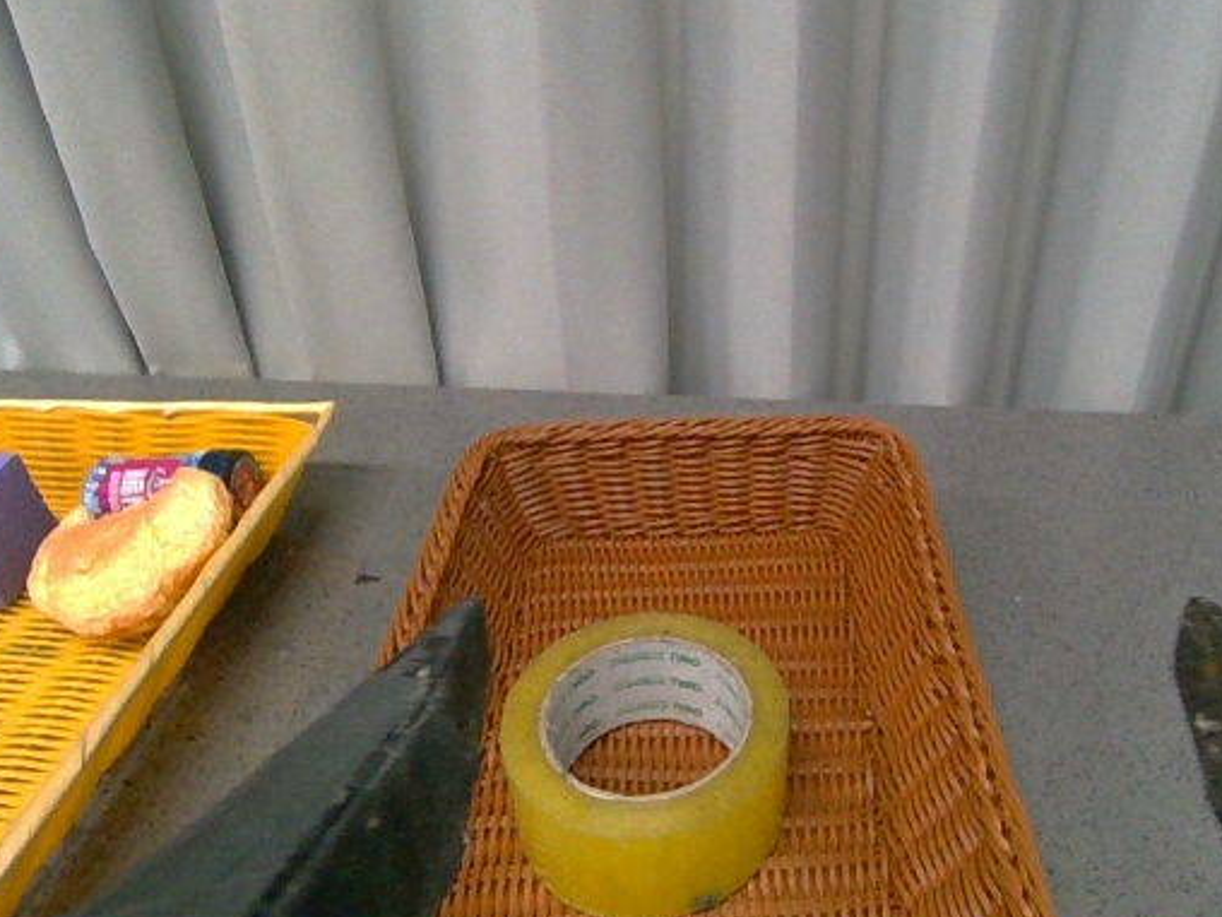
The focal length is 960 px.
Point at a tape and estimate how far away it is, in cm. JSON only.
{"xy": [629, 858], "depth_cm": 32.3}
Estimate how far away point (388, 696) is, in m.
0.08
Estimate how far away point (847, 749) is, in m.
0.41
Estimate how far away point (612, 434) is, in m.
0.53
